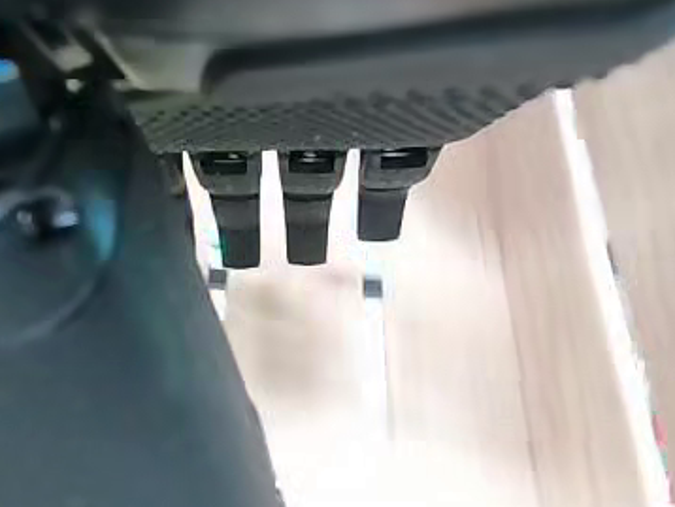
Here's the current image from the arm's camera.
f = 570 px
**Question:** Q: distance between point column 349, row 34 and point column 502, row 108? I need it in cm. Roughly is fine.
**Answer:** I get 3 centimetres.

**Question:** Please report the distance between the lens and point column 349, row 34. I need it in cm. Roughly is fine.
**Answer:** Around 5 centimetres.

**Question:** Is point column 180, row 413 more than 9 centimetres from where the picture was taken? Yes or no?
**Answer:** No.

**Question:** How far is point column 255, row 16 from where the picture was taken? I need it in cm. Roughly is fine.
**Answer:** Point column 255, row 16 sits about 5 centimetres away.

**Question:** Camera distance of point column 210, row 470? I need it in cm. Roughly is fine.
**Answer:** That's 7 centimetres.

